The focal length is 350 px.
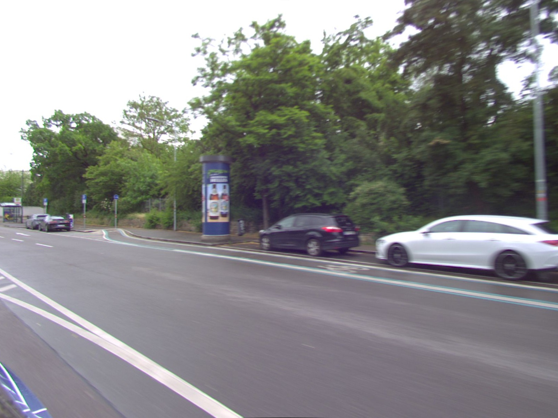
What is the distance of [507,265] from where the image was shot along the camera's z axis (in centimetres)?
778

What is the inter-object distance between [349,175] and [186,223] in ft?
44.2

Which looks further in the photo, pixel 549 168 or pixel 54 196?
pixel 54 196

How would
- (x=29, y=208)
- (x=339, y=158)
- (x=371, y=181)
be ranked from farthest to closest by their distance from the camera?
1. (x=29, y=208)
2. (x=339, y=158)
3. (x=371, y=181)

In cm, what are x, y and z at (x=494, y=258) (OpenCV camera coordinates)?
(493, 112, 785)

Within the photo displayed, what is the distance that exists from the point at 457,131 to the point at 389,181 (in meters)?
3.56

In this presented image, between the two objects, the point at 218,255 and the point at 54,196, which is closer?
the point at 218,255

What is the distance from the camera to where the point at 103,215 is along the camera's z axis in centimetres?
4030

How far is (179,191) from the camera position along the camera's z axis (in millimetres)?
25526

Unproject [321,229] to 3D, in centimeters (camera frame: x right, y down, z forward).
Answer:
(144, 69, 1180)

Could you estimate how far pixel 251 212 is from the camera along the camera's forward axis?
70.2 feet

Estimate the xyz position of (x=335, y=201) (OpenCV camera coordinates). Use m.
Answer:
(2.81, -0.38, 17.23)

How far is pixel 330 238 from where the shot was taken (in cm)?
1152

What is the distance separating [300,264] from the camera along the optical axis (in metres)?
10.4

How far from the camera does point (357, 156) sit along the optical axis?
61.7 feet

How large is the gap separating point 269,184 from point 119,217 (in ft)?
79.6

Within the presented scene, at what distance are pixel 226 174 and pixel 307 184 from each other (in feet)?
13.5

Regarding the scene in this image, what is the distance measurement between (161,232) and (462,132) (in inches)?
841

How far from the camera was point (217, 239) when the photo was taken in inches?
669

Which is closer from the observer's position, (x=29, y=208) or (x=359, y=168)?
(x=359, y=168)

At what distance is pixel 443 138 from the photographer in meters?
11.8

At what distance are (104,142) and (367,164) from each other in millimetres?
42994

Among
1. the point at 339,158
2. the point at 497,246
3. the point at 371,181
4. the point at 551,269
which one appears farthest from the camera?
the point at 339,158
